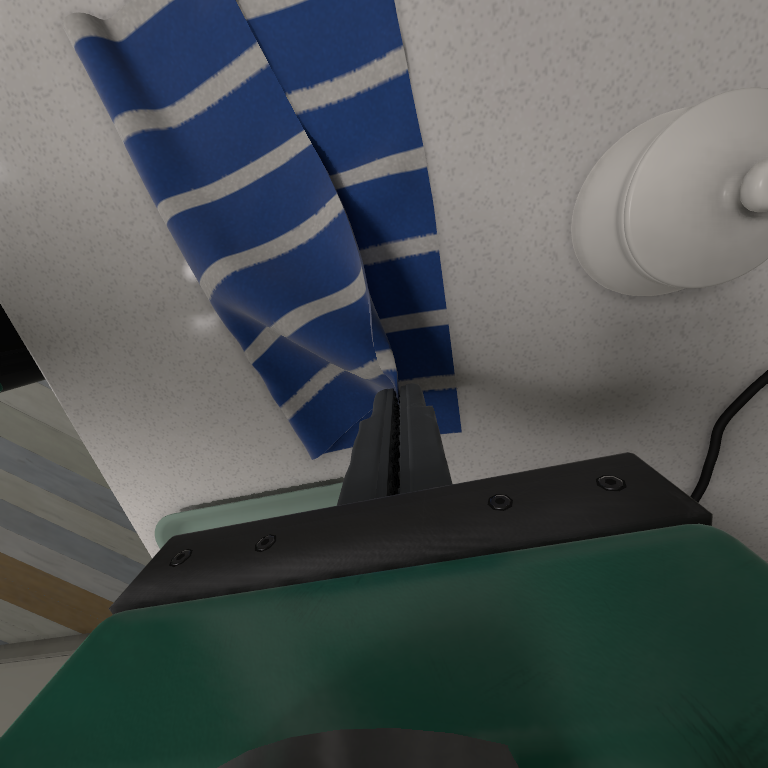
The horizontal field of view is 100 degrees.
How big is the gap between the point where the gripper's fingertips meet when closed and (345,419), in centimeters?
8.6

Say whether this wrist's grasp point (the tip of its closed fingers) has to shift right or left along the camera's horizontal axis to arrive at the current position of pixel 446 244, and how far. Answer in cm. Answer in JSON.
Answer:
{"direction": "right", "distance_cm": 3.2}

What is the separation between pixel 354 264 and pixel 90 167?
19.6cm

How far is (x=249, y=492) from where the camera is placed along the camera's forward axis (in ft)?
0.956

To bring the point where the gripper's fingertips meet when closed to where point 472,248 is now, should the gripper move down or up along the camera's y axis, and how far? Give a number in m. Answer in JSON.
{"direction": "up", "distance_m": 0.104}

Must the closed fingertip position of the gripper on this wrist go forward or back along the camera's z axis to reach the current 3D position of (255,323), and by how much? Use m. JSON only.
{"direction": "forward", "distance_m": 0.043}

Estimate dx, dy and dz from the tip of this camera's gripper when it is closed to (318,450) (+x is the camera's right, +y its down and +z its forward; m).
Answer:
(-0.062, 0.040, 0.071)

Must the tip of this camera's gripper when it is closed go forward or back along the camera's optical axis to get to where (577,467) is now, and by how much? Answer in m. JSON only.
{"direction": "back", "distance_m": 0.118}

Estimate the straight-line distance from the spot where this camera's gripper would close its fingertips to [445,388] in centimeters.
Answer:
7.4

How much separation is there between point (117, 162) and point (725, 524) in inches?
21.24

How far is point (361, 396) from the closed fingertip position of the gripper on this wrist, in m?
0.073

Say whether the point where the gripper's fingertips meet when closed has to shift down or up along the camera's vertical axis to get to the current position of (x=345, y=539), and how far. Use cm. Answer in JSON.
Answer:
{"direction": "down", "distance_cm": 1.9}

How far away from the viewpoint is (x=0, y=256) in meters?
0.237

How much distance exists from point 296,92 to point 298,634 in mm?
262

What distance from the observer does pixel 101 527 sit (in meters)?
1.520

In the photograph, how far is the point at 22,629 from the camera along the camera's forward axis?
1.792m

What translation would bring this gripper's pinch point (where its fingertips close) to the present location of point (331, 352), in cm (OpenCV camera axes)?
(-4.1, -3.1, 0.6)

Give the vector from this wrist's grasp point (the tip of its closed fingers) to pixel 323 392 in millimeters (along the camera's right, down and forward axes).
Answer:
(-58, -6, 69)

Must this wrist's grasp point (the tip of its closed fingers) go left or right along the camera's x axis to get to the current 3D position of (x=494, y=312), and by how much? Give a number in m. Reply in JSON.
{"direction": "right", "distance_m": 0.068}

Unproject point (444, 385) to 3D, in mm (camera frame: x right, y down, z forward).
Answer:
(46, 1, 247)
